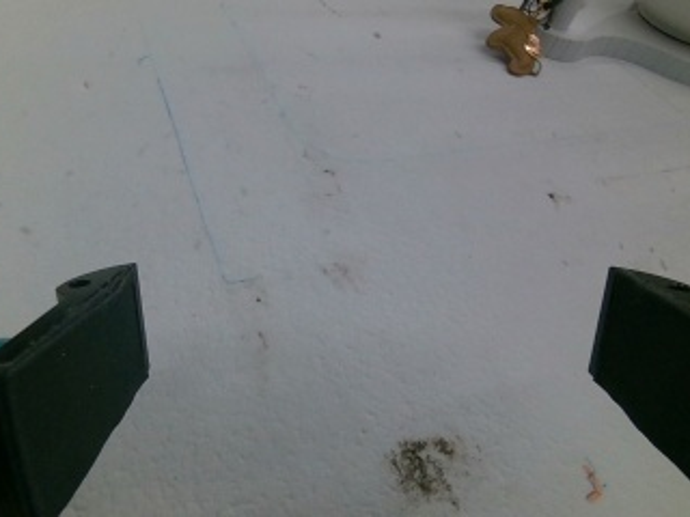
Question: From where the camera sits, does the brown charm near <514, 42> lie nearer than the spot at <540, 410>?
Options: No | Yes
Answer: No

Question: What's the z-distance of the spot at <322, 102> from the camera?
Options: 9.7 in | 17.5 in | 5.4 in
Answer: 9.7 in

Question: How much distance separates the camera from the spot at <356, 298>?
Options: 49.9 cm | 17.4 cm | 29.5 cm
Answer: 17.4 cm

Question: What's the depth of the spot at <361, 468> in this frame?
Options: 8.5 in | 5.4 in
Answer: 5.4 in

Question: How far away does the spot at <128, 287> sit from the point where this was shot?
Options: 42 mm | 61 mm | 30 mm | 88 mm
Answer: 88 mm

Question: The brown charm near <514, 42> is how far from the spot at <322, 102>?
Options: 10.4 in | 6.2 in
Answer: 6.2 in

